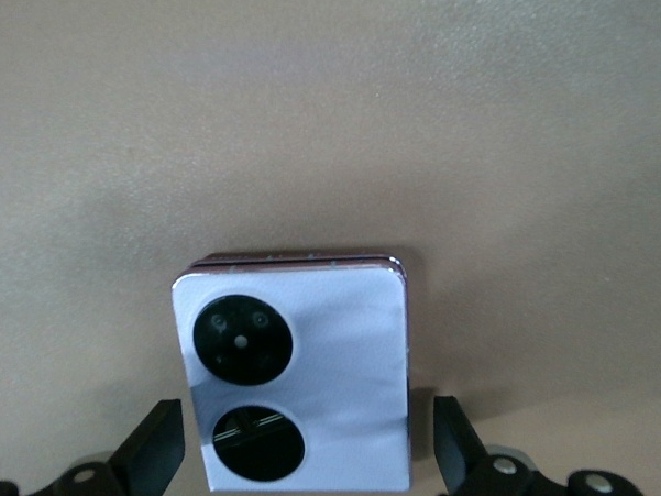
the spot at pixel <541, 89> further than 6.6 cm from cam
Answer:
yes
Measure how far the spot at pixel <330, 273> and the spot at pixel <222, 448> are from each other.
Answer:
7.2 cm
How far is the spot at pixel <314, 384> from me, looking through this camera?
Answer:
13.4 cm
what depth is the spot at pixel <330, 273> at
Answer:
12.5 cm
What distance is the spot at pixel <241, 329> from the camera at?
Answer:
13.0 cm
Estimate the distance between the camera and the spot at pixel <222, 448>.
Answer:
14.2 cm
